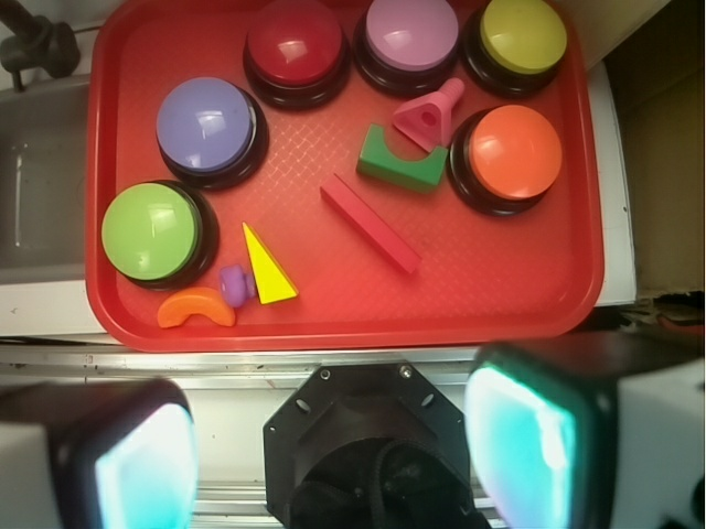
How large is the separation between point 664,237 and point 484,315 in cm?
15.9

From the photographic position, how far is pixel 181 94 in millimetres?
255

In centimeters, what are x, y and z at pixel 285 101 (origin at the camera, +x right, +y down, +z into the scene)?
(-3.9, -13.2, 28.2)

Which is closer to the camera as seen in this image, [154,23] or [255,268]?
[255,268]

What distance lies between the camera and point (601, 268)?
0.895ft

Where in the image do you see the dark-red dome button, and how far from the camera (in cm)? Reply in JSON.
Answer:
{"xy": [293, 43], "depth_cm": 25.8}

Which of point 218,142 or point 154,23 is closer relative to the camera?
point 218,142

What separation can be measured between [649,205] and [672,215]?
0.022 meters

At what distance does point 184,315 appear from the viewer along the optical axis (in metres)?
0.278

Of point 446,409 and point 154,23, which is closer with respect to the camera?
point 446,409

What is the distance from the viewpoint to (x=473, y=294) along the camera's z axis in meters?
0.286

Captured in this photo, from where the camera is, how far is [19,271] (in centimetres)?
28.9

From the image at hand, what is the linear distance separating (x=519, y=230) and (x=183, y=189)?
0.264m

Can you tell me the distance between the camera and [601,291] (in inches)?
11.44

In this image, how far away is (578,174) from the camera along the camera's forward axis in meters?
0.280

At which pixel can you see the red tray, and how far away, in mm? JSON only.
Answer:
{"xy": [531, 291], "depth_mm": 286}

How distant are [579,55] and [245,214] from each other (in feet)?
0.986

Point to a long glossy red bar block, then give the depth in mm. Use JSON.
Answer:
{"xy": [368, 224], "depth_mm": 260}

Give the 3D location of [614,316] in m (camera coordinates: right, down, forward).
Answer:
(0.236, 0.040, 0.292)

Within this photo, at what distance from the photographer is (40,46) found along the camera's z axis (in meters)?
0.268
